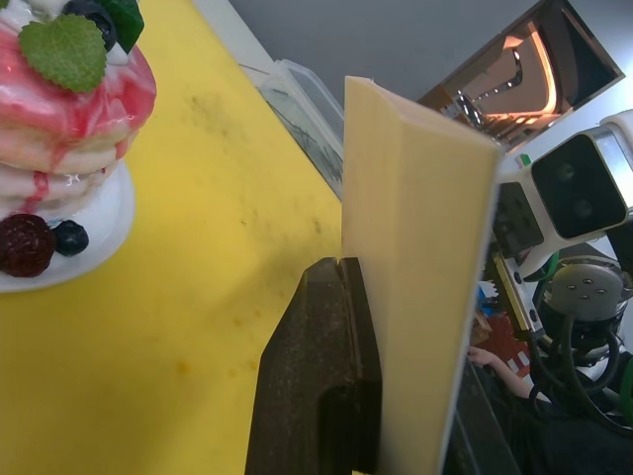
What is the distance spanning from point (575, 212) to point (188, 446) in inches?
7.59

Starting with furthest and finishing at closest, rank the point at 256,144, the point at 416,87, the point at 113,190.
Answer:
1. the point at 416,87
2. the point at 256,144
3. the point at 113,190

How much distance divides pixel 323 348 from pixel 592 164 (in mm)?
169

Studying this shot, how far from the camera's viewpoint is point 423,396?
53 mm

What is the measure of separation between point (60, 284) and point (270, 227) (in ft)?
0.47

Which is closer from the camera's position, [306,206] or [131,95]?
[131,95]

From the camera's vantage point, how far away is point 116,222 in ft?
0.51

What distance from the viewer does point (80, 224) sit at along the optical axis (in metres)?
0.14

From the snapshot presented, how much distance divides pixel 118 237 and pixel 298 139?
0.28 metres

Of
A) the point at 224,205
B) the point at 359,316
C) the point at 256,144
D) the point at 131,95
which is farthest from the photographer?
the point at 256,144

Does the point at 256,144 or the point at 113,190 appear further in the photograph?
the point at 256,144

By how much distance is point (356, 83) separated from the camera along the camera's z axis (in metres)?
0.10

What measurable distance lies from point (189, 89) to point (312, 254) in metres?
0.15

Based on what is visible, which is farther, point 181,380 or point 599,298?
point 599,298

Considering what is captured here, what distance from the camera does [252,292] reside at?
0.21 meters

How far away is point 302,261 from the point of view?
0.902ft

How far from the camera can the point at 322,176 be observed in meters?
0.41

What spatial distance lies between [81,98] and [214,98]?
0.705ft

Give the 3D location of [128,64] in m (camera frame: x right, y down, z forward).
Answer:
(-0.062, -0.057, 0.126)

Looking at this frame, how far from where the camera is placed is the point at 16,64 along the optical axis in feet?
0.30

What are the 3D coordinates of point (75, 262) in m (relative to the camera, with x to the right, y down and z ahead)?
(-0.084, 0.008, 0.134)

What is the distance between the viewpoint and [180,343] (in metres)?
0.16

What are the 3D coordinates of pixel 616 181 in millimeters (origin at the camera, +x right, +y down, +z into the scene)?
(126, -24, 163)
